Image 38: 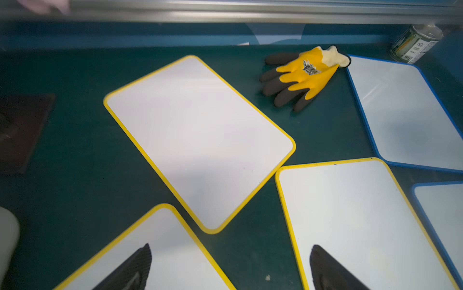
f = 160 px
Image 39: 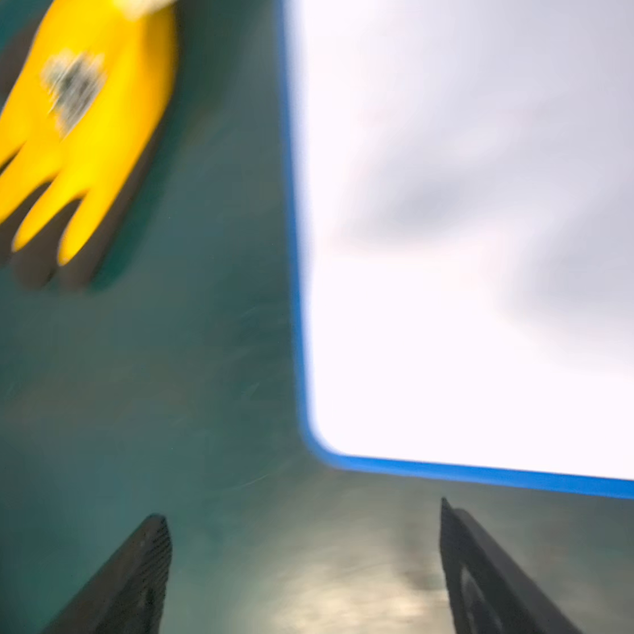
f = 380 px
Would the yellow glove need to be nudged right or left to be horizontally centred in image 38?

Left

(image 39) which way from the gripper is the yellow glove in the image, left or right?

Left

